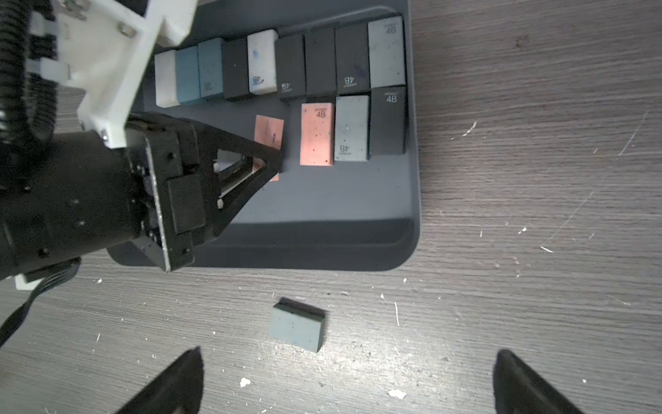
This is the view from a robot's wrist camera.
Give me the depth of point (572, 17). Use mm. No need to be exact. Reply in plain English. Point (572, 17) sits 172 millimeters from the camera.
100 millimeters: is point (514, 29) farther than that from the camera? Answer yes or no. yes
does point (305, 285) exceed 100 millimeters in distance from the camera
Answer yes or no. yes
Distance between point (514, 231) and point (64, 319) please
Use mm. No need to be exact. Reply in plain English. As the crow flies, point (514, 231) to point (64, 319) is 485 millimeters.
